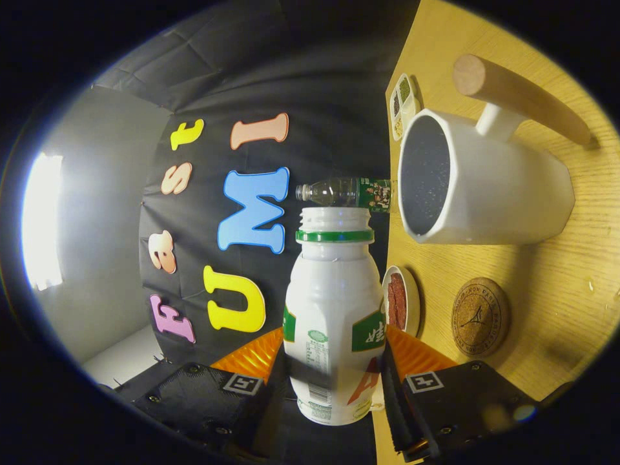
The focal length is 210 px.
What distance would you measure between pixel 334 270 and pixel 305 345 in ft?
0.15

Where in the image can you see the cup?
(480, 187)

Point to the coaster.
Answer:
(480, 316)

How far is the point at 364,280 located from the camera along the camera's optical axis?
0.10 meters

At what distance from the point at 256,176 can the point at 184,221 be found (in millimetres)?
415

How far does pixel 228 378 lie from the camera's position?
0.207 ft

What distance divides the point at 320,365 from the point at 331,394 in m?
0.03

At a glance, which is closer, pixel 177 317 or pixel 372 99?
pixel 372 99

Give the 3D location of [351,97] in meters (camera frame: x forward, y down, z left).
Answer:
(0.669, -0.619, -0.140)

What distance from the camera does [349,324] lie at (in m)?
0.09

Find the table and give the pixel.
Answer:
(564, 303)

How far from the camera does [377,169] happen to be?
2.227 feet

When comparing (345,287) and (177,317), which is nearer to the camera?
(345,287)

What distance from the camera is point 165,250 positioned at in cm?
87.5

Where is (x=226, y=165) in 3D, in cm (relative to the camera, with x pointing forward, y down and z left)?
(78.9, -31.8, 35.2)

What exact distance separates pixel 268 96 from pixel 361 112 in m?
0.42

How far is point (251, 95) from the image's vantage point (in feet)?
2.43

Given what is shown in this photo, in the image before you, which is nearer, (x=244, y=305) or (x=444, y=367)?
(x=444, y=367)

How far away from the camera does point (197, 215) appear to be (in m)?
0.82

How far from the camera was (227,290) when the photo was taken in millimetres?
797

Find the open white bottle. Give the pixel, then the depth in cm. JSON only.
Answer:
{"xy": [333, 310], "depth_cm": 8.9}
